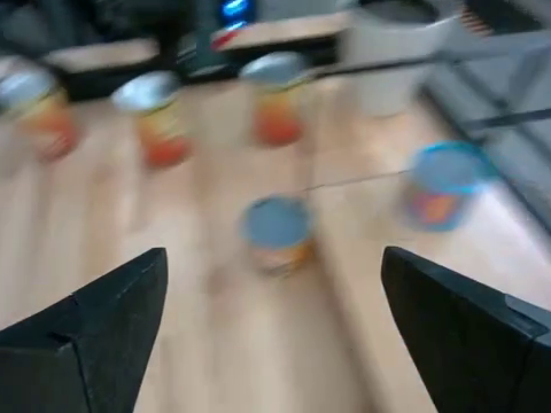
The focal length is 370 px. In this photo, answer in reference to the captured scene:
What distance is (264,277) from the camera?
15.03 inches

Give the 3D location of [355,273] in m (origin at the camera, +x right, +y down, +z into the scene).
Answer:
(0.069, 0.059, 0.335)

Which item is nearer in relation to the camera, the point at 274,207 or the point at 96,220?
the point at 274,207

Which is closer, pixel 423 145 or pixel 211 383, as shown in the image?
pixel 211 383

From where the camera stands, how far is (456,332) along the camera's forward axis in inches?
3.09

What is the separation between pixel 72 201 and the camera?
448 mm

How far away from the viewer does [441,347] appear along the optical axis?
3.30 inches

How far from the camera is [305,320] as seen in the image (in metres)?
0.353

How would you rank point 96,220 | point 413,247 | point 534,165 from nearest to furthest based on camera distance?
point 413,247 → point 96,220 → point 534,165

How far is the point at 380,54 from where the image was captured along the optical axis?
0.476 m

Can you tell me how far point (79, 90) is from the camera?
564mm

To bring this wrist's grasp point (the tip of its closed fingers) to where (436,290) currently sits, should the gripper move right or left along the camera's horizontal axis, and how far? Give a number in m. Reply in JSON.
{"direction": "right", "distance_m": 0.033}

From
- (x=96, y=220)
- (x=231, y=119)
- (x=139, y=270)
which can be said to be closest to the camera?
(x=139, y=270)

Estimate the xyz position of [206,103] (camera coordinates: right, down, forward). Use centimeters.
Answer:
(-10.9, -16.0, 57.6)

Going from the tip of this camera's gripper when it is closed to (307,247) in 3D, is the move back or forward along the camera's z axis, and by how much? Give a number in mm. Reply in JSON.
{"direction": "forward", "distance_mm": 256}

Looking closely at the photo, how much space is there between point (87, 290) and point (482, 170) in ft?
1.125

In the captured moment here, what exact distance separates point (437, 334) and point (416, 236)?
0.953 feet

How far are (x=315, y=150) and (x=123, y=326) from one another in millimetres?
447

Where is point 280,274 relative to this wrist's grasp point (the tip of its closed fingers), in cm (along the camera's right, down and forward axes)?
(0.2, 5.0, 26.3)

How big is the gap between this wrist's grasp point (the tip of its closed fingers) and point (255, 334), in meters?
0.256

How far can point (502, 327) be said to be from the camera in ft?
0.220

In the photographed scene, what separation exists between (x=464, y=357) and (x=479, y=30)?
9.394 ft

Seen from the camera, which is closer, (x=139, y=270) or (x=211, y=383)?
(x=139, y=270)

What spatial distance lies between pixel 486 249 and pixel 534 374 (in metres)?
0.325

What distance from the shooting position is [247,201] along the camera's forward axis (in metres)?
0.448

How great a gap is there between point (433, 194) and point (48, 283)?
38.8 centimetres

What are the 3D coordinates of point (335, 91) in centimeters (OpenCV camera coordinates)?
(9.3, -18.0, 59.1)
